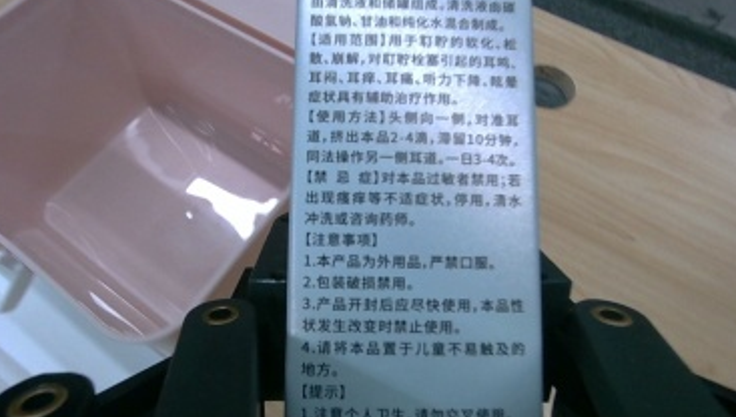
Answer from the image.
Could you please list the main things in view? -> Printed box, pink bin, black gripper, wooden surface
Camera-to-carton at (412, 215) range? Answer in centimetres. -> 7.1
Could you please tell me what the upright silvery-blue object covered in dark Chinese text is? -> It is the packaging box of an ear-cleaning product.
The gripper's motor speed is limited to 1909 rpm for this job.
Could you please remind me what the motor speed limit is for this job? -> 1909 rpm
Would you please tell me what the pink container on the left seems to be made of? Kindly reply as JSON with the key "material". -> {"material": "plastic"}
